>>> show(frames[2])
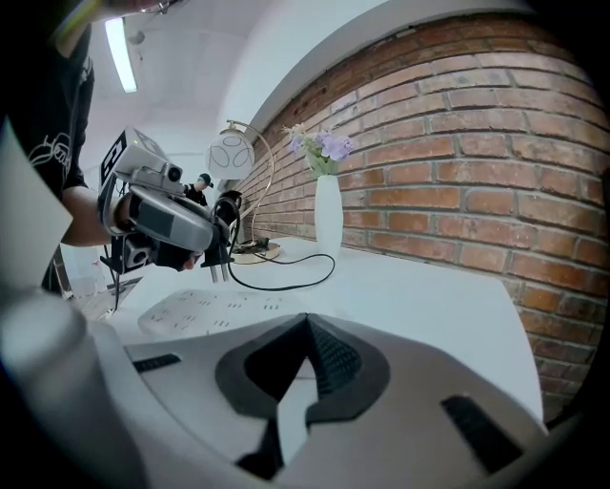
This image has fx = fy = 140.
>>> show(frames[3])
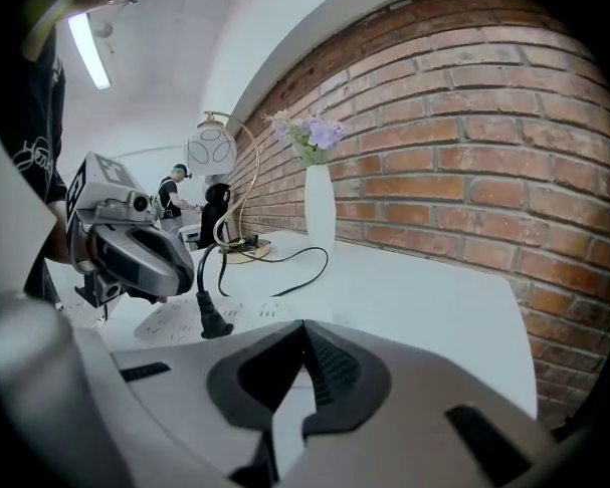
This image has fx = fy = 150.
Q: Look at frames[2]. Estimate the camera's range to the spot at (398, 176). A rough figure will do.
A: about 31 cm
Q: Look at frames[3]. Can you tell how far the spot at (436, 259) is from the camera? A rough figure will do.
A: about 27 cm
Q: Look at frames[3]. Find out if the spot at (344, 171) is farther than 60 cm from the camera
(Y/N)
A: N
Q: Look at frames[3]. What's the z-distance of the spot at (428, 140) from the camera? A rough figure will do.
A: about 22 cm
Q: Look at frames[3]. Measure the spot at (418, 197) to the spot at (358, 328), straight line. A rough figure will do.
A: about 30 cm
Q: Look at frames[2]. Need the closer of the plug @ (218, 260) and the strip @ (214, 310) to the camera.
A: the plug
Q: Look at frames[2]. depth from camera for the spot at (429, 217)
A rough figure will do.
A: about 27 cm
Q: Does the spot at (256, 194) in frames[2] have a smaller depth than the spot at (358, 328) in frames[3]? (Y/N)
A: N
